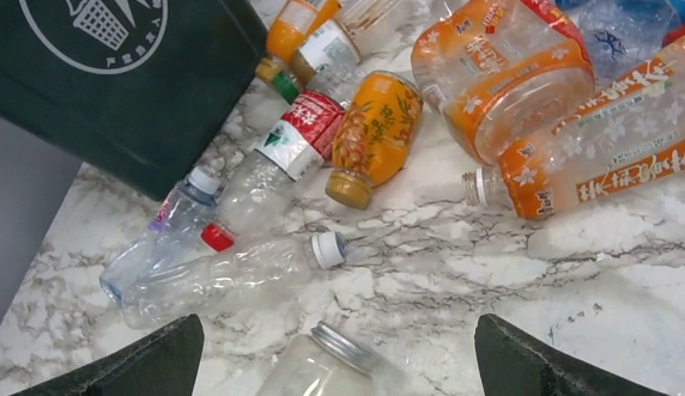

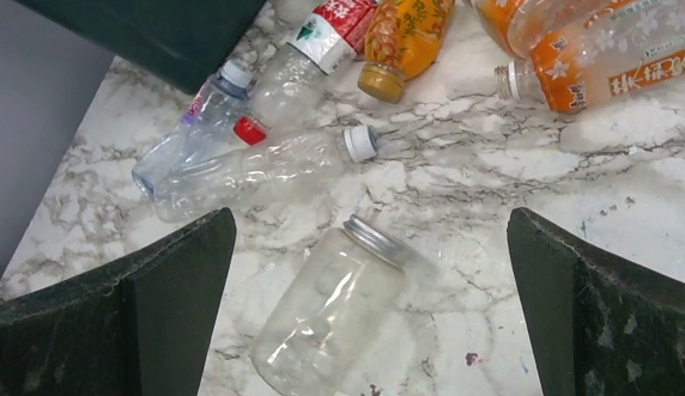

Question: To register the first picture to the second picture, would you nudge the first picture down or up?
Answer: up

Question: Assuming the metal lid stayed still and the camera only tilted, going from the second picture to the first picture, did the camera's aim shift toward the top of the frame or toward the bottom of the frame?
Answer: toward the top of the frame

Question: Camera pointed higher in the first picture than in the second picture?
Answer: yes

